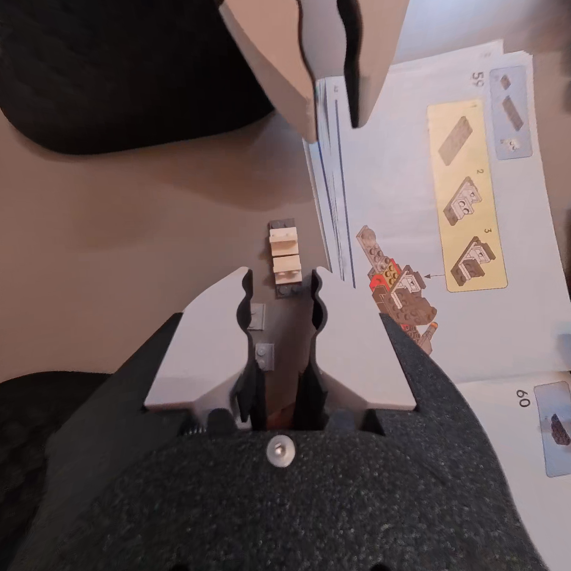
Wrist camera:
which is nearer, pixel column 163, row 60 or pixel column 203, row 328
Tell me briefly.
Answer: Pixel column 203, row 328, by the look of it.
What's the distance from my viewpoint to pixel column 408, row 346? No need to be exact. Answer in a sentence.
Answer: The camera is 8 centimetres from pixel column 408, row 346.
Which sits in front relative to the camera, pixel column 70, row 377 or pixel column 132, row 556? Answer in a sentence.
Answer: Pixel column 132, row 556 is nearer the lens.
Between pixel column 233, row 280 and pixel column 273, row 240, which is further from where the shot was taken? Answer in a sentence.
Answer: It's pixel column 273, row 240.
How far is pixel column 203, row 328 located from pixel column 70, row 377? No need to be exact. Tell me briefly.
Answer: 13 centimetres
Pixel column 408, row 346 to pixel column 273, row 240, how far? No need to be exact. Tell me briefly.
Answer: Approximately 9 centimetres.
